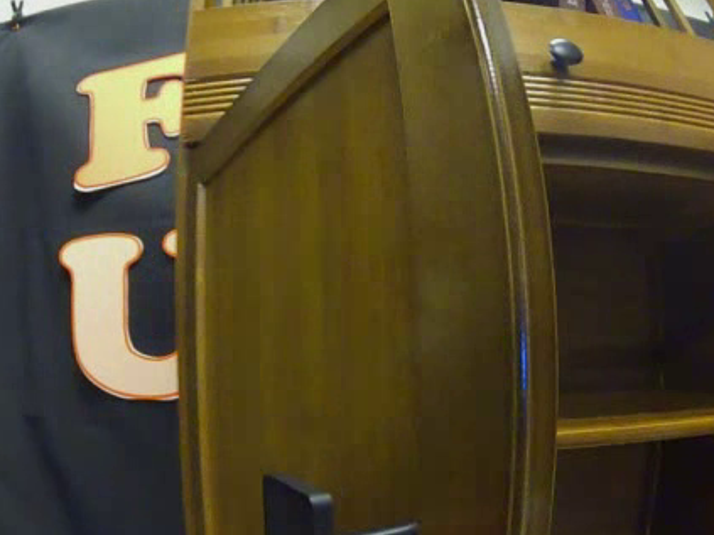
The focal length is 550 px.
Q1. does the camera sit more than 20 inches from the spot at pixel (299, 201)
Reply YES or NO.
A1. NO

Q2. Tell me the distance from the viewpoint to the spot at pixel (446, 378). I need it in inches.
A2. Maybe 5.8 inches.

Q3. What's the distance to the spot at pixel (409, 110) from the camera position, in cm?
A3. That's 17.4 centimeters.

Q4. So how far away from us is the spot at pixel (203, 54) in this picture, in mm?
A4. 392 millimeters, roughly.

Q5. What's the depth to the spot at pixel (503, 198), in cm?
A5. Estimated at 14.2 centimeters.

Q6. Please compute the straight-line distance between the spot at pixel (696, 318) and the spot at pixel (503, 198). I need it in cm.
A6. Looks like 63.0 centimeters.

